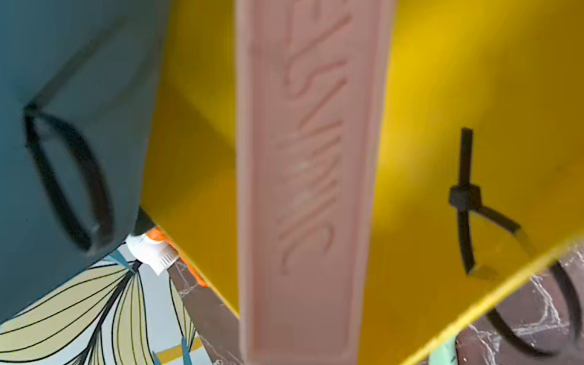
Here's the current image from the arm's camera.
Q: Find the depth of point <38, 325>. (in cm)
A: 60.1
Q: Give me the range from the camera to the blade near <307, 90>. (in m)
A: 0.063
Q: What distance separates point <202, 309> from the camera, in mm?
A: 588
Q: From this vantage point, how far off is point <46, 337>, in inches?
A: 23.8
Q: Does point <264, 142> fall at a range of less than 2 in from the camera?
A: no
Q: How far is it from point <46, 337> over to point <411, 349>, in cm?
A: 57.6
